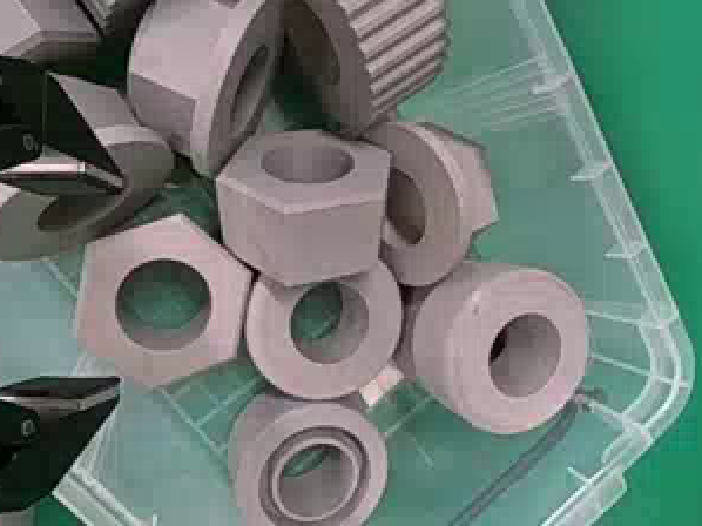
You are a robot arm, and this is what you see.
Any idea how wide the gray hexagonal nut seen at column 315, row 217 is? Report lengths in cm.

Approx. 8.5 centimetres

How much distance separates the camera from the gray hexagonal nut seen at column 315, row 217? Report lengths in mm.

Approx. 239 millimetres

